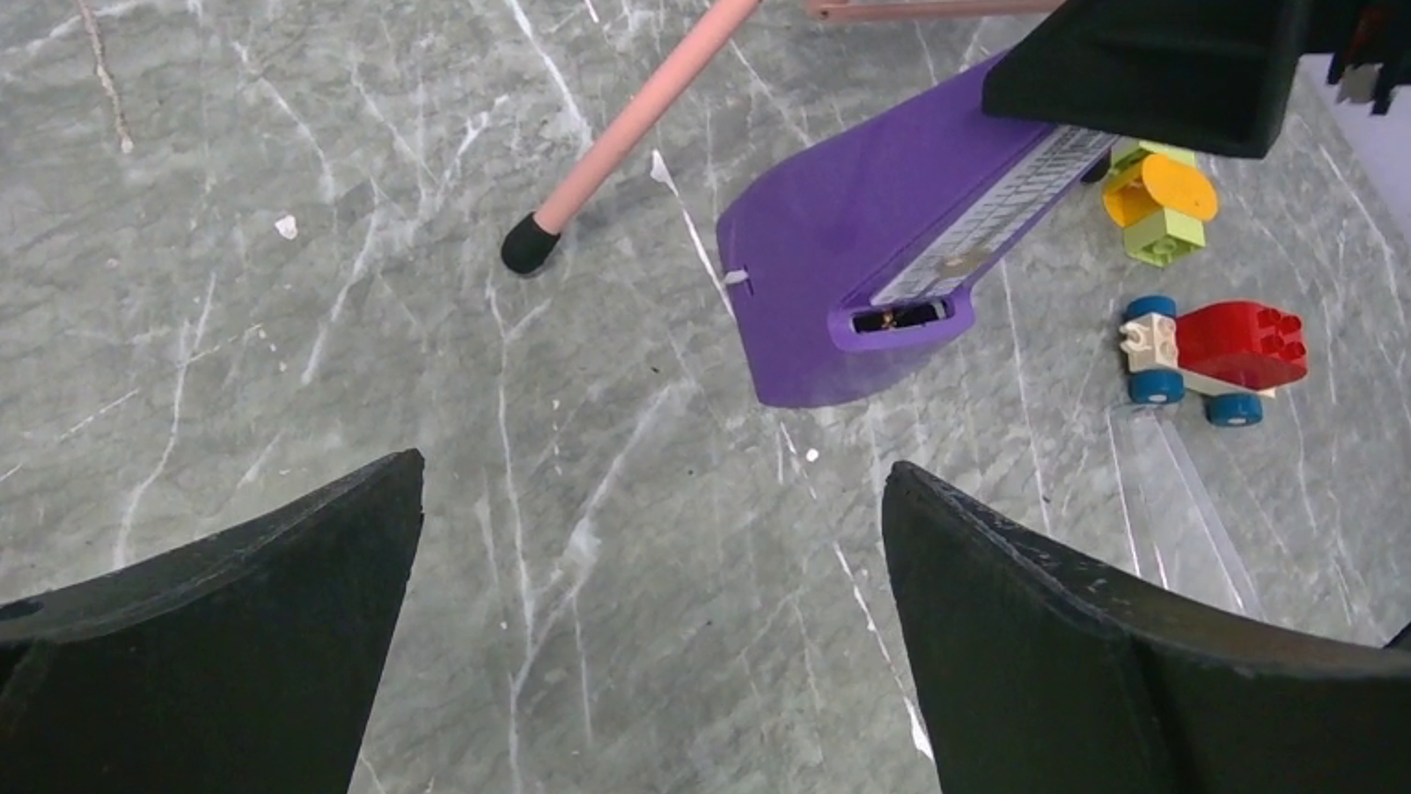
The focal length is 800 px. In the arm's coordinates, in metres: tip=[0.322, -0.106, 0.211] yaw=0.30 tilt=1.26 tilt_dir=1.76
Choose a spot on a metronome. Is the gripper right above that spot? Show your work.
Metronome: at (864, 234)
Where the gripper would land: (506, 576)
Offset right in the image ≈ 0.116 m
Offset up in the image ≈ 0.128 m
Image right, in the arm's axes = (cos(yaw), sin(yaw)) = (cos(0.30), sin(0.30)) = (0.955, 0.296)
Image up, in the arm's axes = (-sin(yaw), cos(yaw)) = (-0.296, 0.955)
Move = offset right * image right + offset up * image up = 0.116 * (0.955, 0.296) + 0.128 * (-0.296, 0.955) = (0.073, 0.157) m
New position = tip + move = (0.322, -0.106) + (0.073, 0.157) = (0.395, 0.051) m
Distance to move = sqrt(0.073^2 + 0.157^2) = 0.173 m
Lined up (within 0.02 m)? 0.173 >= 0.02, so no
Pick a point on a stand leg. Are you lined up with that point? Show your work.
Stand leg: at (535, 236)
Where the gripper would land: (506, 576)
Offset right in the image ≈ -0.004 m
Offset up in the image ≈ 0.143 m
Image right, in the arm's axes = (cos(yaw), sin(yaw)) = (cos(0.30), sin(0.30)) = (0.955, 0.296)
Image up, in the arm's axes = (-sin(yaw), cos(yaw)) = (-0.296, 0.955)
Move = offset right * image right + offset up * image up = -0.004 * (0.955, 0.296) + 0.143 * (-0.296, 0.955) = (-0.046, 0.135) m
New position = tip + move = (0.322, -0.106) + (-0.046, 0.135) = (0.276, 0.029) m
Distance to move = sqrt((-0.046)^2 + 0.135^2) = 0.143 m
Lined up (within 0.02 m)? 0.143 >= 0.02, so no
